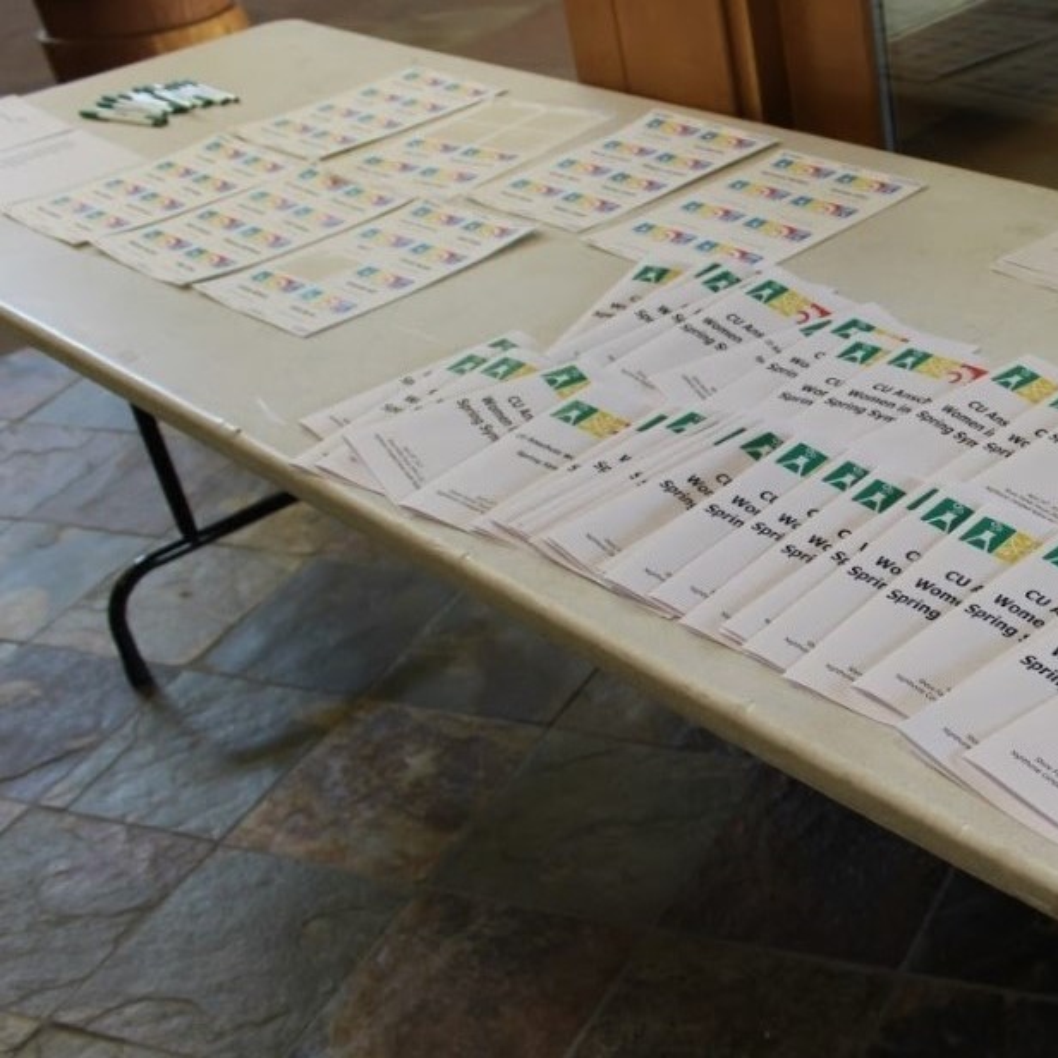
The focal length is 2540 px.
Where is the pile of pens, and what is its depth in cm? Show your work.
Position in the image: (157, 103)
Endpoints: (81, 114), (234, 91)
Apparent size = √((234 − 81)² + (114 − 91)²) = 155 px
Actual size ≈ 16.2 cm
Distance from the camera = focal length × actual size ÷ apparent size = 2540 × 16.2 ÷ 155 = 265.5 cm
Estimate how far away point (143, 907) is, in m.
2.494
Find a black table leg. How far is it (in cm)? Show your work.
Position in the image: (170, 550)
Endpoints: (124, 675), (160, 423)
Apparent size = √((160 − 124)² + (675 − 423)²) = 255 px
Actual size ≈ 27.9 cm
Distance from the camera = focal length × actual size ÷ apparent size = 2540 × 27.9 ÷ 255 = 277.9 cm
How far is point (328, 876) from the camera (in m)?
2.506
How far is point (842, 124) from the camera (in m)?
2.519
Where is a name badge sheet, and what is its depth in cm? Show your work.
Position in the image: (763, 212)
Endpoints: (586, 241), (921, 184)
Apparent size = √((921 − 586)² + (241 − 184)²) = 340 px
Actual size ≈ 30.3 cm
Distance from the camera = focal length × actual size ÷ apparent size = 2540 × 30.3 ÷ 340 = 226.4 cm
